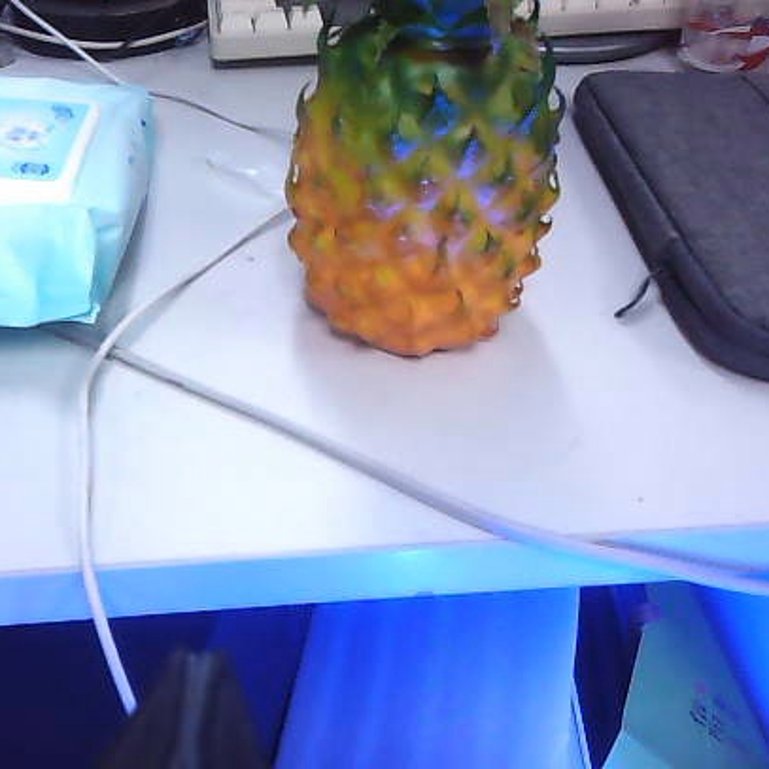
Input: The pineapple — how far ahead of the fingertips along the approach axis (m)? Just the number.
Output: 0.210
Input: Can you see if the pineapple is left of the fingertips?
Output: no
